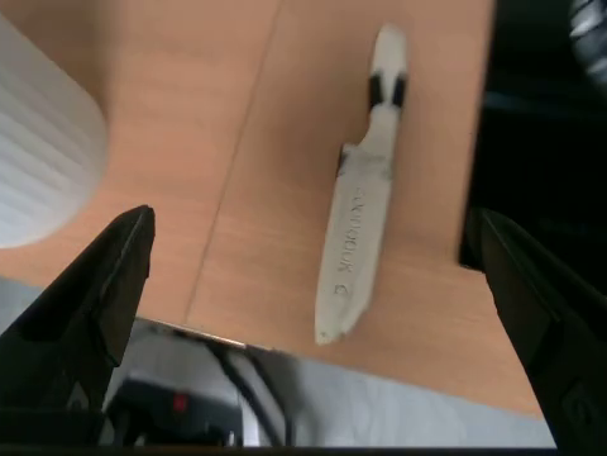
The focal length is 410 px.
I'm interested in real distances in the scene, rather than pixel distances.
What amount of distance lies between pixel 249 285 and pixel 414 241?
12.6 centimetres

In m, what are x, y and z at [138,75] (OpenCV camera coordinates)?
(-0.147, -0.136, 0.361)

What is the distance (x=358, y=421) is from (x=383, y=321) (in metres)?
0.819

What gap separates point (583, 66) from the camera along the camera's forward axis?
0.331 metres

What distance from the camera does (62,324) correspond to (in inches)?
3.08

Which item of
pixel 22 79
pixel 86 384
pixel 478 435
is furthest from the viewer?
pixel 478 435

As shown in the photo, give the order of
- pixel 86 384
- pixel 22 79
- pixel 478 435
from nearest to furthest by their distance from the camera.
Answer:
pixel 86 384, pixel 22 79, pixel 478 435

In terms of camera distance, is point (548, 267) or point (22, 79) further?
point (22, 79)

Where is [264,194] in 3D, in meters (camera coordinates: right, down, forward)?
(-0.030, -0.026, 0.325)

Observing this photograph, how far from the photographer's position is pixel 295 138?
1.098 feet

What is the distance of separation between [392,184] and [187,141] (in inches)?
6.71

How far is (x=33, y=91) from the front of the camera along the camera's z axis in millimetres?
281

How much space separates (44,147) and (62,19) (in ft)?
0.551

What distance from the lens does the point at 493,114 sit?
1.074 ft

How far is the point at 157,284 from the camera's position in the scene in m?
0.314

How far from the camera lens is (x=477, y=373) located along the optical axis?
0.940 feet

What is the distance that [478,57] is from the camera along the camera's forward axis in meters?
0.341

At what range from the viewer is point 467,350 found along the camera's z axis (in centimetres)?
29.0

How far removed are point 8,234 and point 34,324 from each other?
11.65 inches

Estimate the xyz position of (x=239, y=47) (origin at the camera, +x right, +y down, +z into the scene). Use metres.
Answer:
(-0.056, -0.159, 0.361)

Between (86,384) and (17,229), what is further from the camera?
(17,229)

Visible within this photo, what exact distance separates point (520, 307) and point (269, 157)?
10.06 inches

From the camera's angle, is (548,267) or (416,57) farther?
(416,57)
